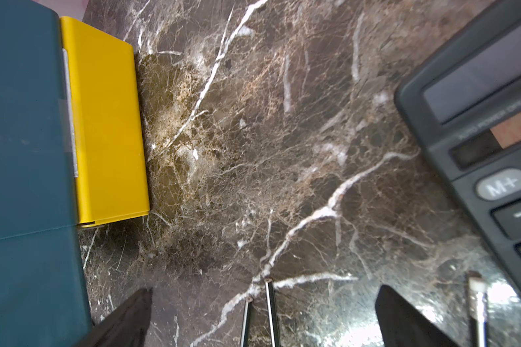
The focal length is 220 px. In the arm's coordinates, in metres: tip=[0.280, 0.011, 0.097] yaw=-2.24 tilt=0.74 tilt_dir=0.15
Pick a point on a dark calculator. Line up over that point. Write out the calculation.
Dark calculator: at (510, 131)
Where the gripper would land: (324, 248)
Error right in the picture ≈ 0.091 m
Error up in the picture ≈ 0.069 m
Picture right, in the arm's axes = (cos(yaw), sin(yaw)) = (cos(-2.24), sin(-2.24)) = (-0.620, -0.784)
Picture up, in the arm's axes = (-sin(yaw), cos(yaw)) = (0.784, -0.620)
Move = error right × picture right + error up × picture up = 0.091 × (-0.620, -0.784) + 0.069 × (0.784, -0.620) = (-0.002, -0.114) m
Target = tip + move = (0.280, 0.011) + (-0.002, -0.114) = (0.278, -0.103) m
Distance to move = √((-0.002)² + (-0.114)²) = 0.114 m
Lined up before the move (within 0.02 m)? 0.114 ≥ 0.02, so no
